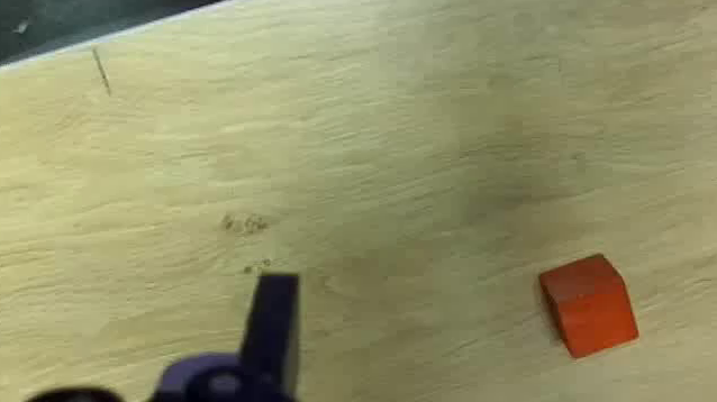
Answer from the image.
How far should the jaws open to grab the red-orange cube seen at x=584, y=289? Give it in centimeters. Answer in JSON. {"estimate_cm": 4.1}
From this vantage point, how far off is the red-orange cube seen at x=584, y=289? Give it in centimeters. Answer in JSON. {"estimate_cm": 45.4}
